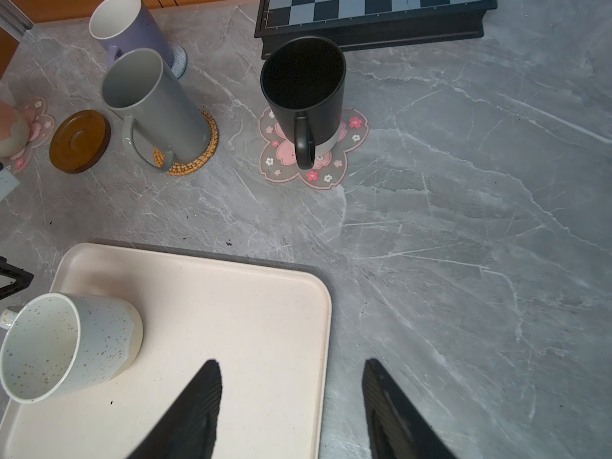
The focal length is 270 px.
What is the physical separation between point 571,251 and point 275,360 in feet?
1.055

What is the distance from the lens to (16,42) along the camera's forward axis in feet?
1.909

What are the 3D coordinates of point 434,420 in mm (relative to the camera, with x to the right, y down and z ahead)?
(120, 168, 263)

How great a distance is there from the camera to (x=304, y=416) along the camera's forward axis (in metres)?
0.276

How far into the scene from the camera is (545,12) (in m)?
0.364

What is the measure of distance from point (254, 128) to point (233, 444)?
14.35 inches

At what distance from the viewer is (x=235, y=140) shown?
38.4 cm

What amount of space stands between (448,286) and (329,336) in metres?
0.136

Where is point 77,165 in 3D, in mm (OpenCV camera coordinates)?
(-370, -98, 404)

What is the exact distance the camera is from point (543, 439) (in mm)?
250

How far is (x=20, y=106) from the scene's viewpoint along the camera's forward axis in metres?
0.480

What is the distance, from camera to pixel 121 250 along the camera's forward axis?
1.144 feet

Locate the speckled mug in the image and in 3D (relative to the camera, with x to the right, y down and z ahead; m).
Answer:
(93, 336), at (-0.204, 0.096, 0.246)

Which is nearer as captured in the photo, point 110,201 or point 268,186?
point 268,186

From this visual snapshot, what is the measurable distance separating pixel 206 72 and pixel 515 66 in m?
0.443

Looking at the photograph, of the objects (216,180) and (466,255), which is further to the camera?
(216,180)

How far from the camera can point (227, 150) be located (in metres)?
0.380

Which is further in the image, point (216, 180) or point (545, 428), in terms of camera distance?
point (216, 180)
